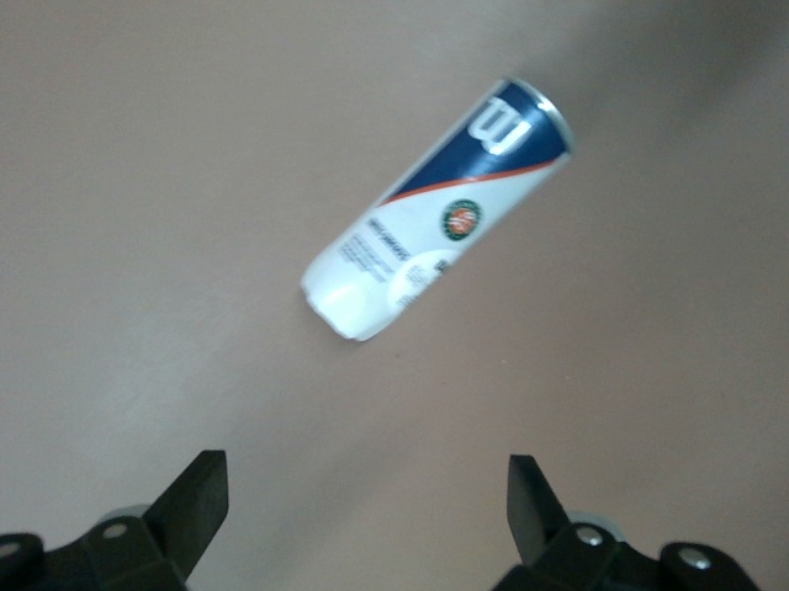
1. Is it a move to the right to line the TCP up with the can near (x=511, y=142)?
Yes.
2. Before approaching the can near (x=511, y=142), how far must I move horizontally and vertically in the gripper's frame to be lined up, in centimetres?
You'd move 8.4 cm to the right and 15.3 cm up.
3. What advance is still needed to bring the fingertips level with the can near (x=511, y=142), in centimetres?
About 16.4 cm, forward only.
